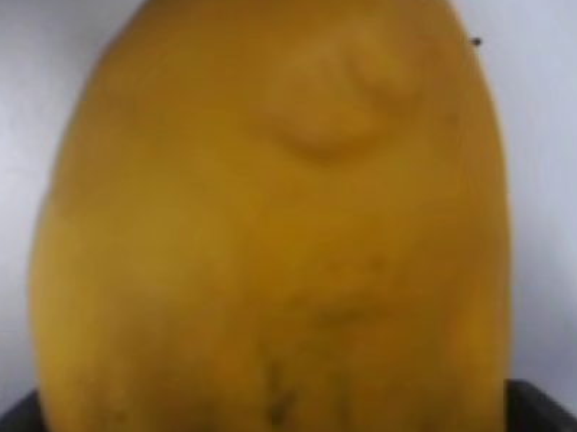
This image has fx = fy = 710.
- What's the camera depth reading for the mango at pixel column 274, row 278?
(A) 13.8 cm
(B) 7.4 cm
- (B) 7.4 cm
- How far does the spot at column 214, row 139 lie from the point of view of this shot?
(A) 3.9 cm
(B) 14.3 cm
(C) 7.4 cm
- (C) 7.4 cm
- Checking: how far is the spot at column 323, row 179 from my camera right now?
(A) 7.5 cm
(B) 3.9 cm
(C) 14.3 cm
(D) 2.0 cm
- (A) 7.5 cm
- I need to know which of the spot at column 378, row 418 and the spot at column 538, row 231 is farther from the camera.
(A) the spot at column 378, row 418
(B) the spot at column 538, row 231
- (B) the spot at column 538, row 231
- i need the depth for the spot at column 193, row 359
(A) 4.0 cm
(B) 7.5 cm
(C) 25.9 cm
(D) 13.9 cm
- (B) 7.5 cm
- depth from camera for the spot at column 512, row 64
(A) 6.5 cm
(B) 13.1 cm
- (B) 13.1 cm
